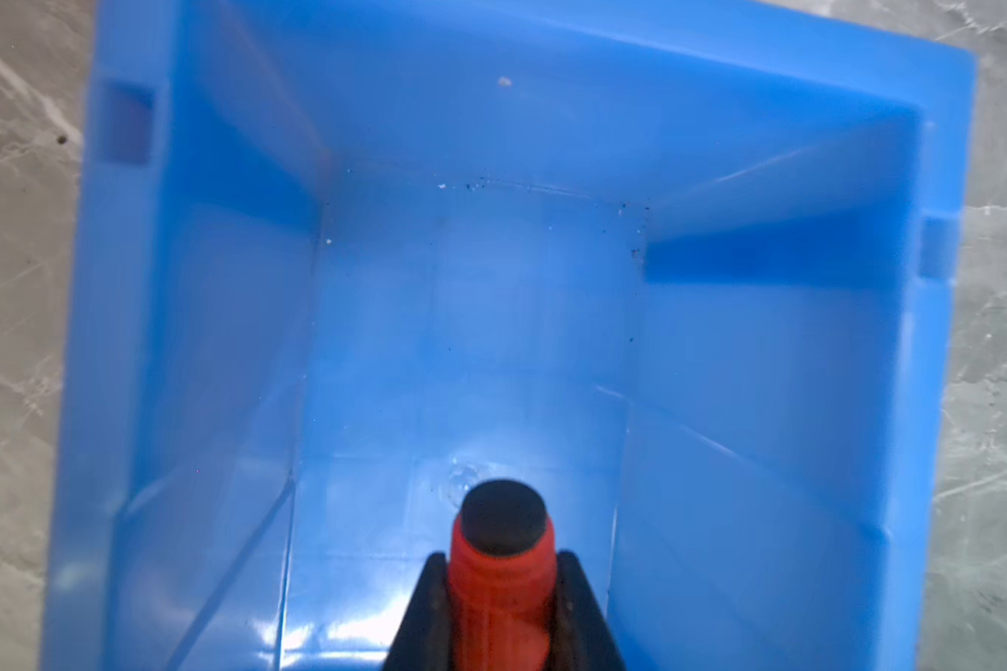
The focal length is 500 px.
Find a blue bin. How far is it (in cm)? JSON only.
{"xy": [507, 209], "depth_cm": 19.2}
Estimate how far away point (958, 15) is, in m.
0.236
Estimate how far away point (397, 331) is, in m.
0.187
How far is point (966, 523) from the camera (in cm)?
24.3
